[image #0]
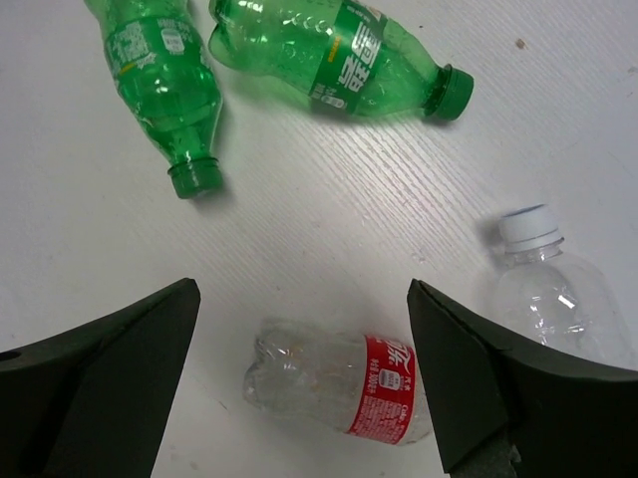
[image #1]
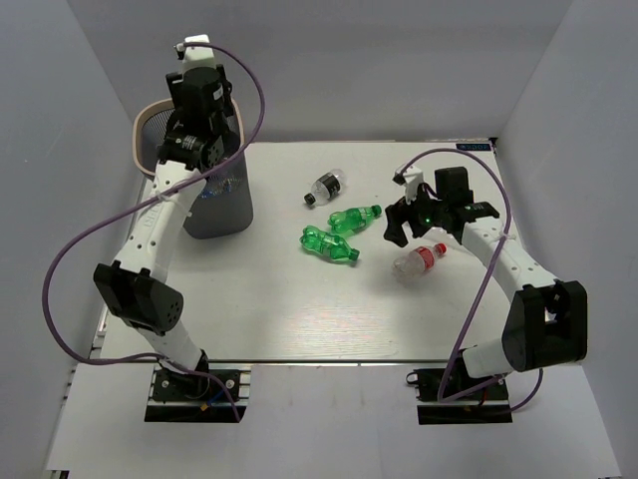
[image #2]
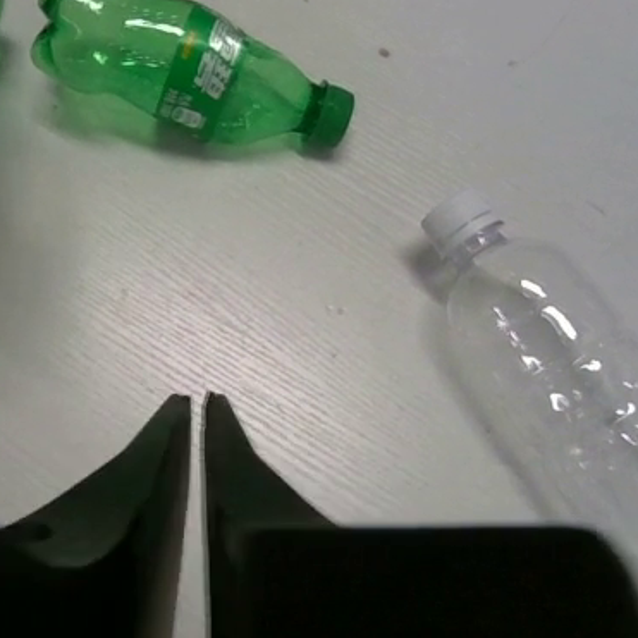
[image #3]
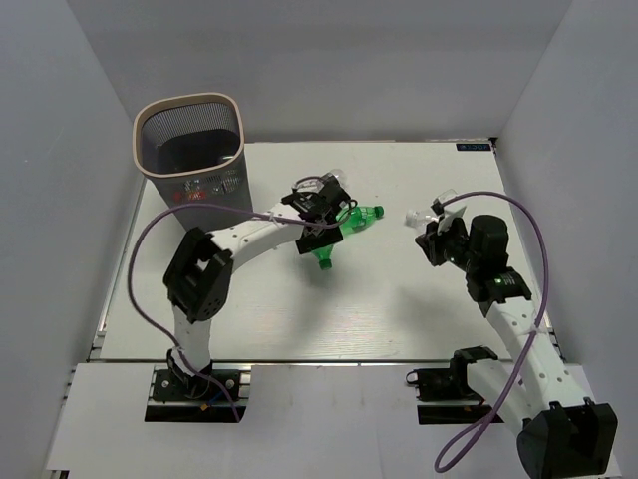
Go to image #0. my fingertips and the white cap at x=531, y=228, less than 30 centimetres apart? Yes
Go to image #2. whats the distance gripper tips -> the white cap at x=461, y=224 20.3 centimetres
